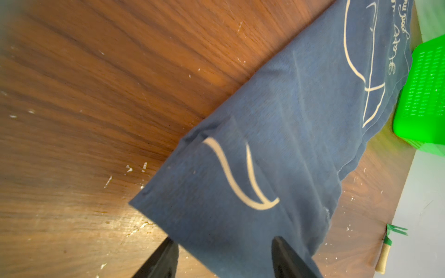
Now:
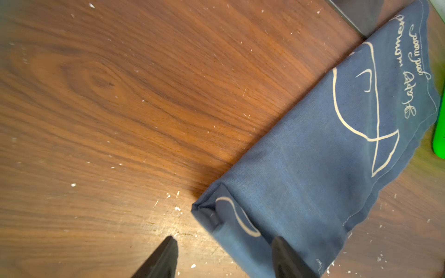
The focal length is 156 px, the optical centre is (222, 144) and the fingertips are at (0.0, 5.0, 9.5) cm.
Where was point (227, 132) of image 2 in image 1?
[216, 81]
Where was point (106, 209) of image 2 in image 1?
[7, 193]
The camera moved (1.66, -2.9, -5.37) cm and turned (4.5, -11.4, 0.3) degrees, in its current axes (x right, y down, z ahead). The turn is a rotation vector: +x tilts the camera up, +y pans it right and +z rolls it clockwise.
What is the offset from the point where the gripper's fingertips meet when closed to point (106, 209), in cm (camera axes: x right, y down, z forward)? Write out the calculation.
Match in image 1: (7, 193)
Lens distortion: small
With the camera's turn undone = (7, 193) rotated by (-4.5, 11.4, -0.3) degrees = (75, 196)
Parallax in x = 75 − 106 = -31 px
Pixels from centre = 75 − 222 = -147 px
Depth = (focal length × move right − pixels from centre × move ahead) / parallax = (156 × 1.66 − (-147) × (-5.37)) / (-31) = (258.96 − 789.39) / (-31) = -530.43 / (-31) = 17.1 cm
Right of the camera ≈ -12.7 cm
Down from the camera ≈ 6.7 cm
Offset = (right, down, depth) − fingertips = (-12.7, 6.7, 17.1) − (0.0, 5.0, 9.5) = (-12.7, 1.7, 7.6) cm
Between the fingers? no
